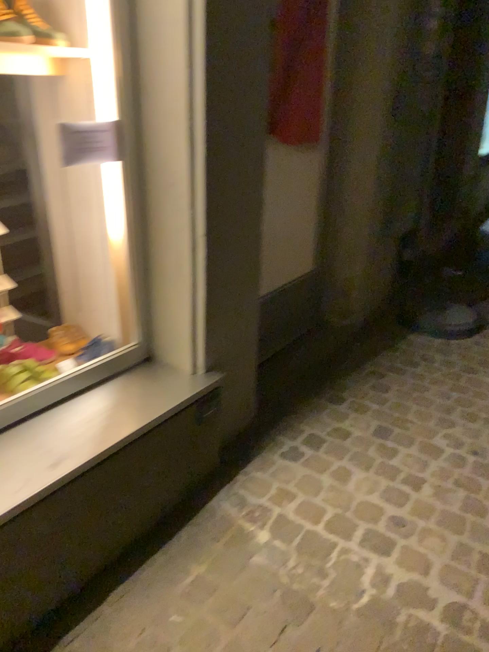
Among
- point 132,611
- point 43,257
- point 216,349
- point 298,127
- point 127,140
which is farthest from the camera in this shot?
point 43,257

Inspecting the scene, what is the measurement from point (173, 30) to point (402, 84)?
5.11ft

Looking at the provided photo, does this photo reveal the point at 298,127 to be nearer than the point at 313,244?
Yes

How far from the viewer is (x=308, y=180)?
281cm

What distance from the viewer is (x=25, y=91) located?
1855 millimetres

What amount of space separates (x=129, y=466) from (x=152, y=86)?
112 cm

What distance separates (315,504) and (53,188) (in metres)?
1.48

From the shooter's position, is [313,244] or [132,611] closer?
[132,611]

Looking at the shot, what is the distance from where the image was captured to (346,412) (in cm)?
235

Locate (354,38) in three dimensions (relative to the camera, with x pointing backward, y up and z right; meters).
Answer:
(-2.63, 1.37, 0.54)

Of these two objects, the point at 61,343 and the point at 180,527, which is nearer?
the point at 180,527

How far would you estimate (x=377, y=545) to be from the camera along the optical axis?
5.53ft

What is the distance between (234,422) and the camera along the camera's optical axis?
215 centimetres

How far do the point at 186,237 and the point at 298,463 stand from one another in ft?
3.13

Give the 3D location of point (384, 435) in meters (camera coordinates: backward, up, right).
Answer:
(-2.19, -0.47, 0.57)

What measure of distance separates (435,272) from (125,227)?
2.42 m

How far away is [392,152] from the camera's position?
2807 millimetres

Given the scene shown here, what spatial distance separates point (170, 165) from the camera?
161 cm

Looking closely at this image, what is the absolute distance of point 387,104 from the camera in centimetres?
271

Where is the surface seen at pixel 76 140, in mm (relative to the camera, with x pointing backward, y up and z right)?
(-1611, 535, -500)

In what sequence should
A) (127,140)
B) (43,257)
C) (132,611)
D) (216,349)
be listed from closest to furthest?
(132,611) < (127,140) < (216,349) < (43,257)

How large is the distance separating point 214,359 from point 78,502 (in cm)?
70

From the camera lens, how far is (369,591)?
153 centimetres
